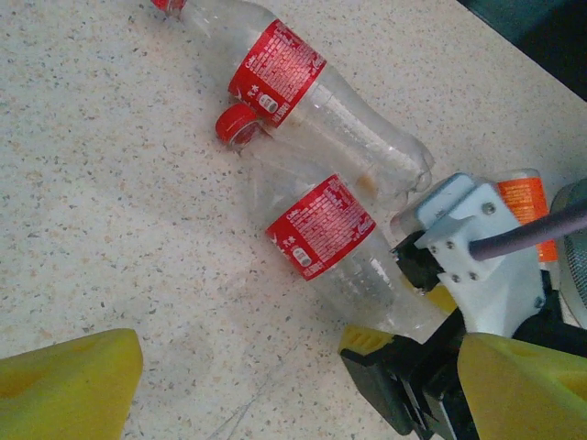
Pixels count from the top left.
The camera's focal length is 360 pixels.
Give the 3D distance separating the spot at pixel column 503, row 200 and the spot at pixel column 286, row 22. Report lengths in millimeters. 255 millimeters
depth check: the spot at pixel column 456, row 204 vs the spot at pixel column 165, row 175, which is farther The spot at pixel column 165, row 175
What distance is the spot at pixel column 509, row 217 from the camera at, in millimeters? 157 millimeters
